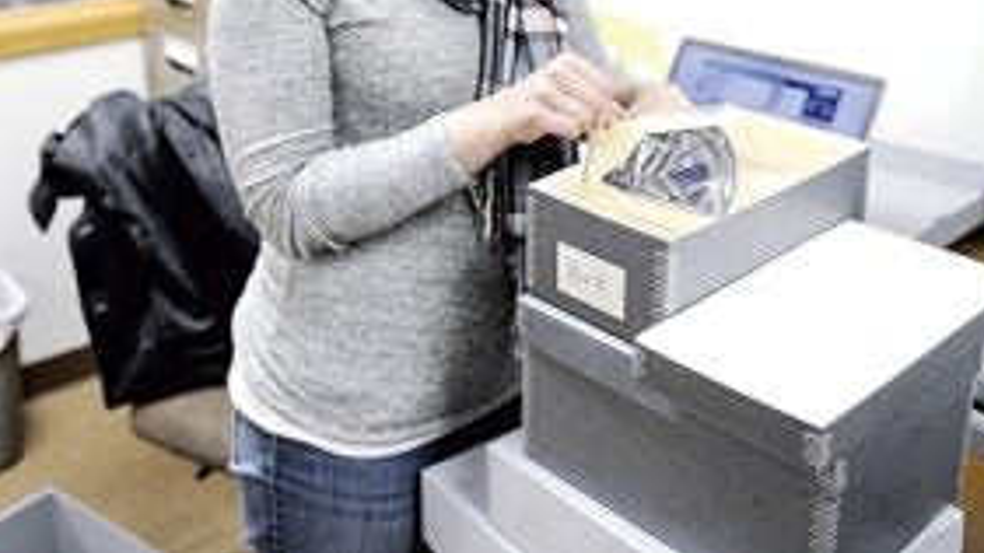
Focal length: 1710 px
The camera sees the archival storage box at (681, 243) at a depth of 1.3 m.
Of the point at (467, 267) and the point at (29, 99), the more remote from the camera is the point at (29, 99).
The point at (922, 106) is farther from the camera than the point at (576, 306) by 0.9 m.
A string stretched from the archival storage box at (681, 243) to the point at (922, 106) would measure 1.1 m.
